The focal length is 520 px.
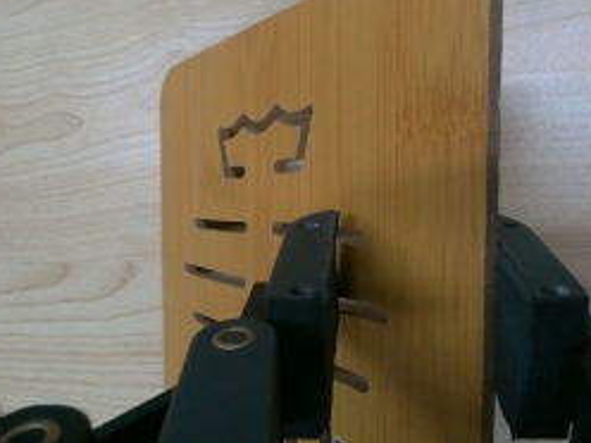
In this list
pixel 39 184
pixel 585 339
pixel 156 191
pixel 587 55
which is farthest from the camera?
pixel 39 184

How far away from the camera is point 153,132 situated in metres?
0.198

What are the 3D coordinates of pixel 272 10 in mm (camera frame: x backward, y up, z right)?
(-175, 70, -7)

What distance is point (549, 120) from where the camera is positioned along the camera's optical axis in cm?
13.9

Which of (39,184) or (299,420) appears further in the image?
(39,184)

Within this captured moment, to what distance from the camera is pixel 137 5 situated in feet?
0.653

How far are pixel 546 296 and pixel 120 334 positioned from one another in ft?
0.582

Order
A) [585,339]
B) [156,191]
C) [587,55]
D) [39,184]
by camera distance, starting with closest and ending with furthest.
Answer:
[585,339] → [587,55] → [156,191] → [39,184]

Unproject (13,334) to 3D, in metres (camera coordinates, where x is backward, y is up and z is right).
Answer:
(-0.234, -0.048, -0.118)

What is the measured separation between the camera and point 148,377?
0.204 metres

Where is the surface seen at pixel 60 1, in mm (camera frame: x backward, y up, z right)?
(-215, 86, -91)

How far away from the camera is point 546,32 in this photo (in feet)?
0.454

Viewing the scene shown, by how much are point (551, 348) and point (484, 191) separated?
0.025 metres

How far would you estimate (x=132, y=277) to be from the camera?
20.5 centimetres

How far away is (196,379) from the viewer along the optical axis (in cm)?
6.5

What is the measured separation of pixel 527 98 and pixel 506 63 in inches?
0.48

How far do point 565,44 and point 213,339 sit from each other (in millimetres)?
126

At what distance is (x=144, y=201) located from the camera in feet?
0.660

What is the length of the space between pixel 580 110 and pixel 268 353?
0.383 ft

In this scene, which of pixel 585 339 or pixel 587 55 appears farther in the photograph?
pixel 587 55

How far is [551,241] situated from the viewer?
14.0 centimetres

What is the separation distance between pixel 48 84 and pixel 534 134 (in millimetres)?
186

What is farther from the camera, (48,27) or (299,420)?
(48,27)
